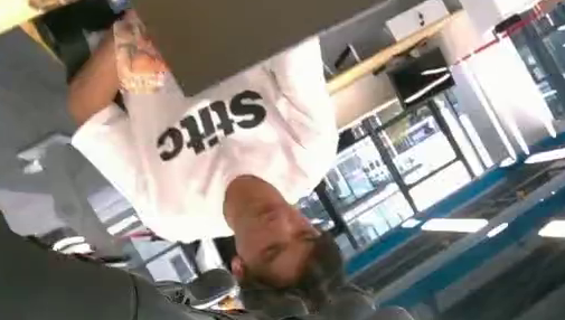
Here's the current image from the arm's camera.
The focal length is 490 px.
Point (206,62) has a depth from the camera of 402 mm.
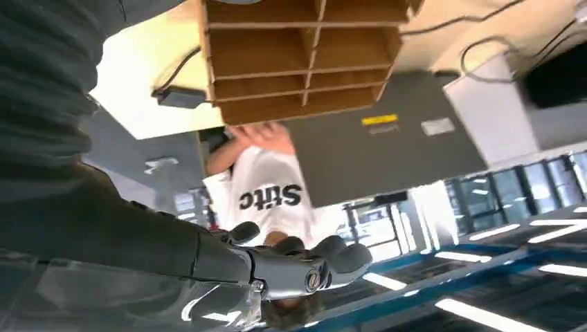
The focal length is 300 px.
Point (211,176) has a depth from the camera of 1065 mm.
